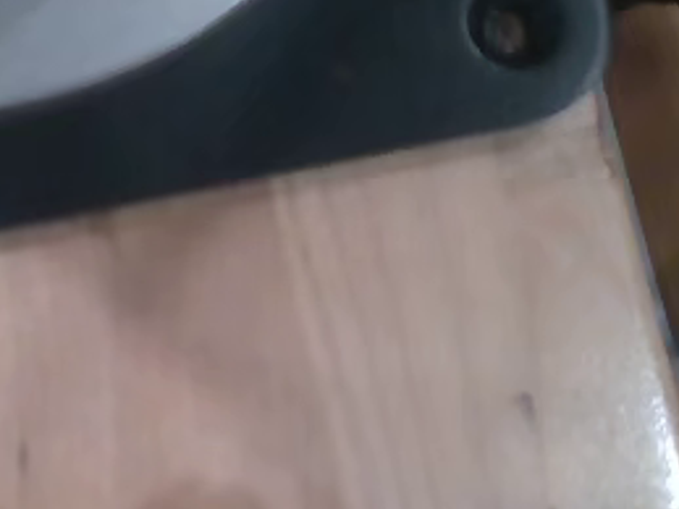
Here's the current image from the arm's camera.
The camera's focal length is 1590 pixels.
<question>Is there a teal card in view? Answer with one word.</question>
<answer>No</answer>
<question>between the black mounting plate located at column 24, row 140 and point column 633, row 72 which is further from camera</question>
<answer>Of the pair the black mounting plate located at column 24, row 140 and point column 633, row 72, the one farther out is point column 633, row 72.</answer>
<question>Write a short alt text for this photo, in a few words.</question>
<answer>Dark rounded part over pale wood</answer>
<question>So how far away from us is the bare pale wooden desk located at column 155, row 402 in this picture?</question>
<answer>The estimated depth of the bare pale wooden desk located at column 155, row 402 from the camera is 186 mm.</answer>
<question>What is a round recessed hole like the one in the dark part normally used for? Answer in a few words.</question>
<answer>Holding a screw or bolt</answer>
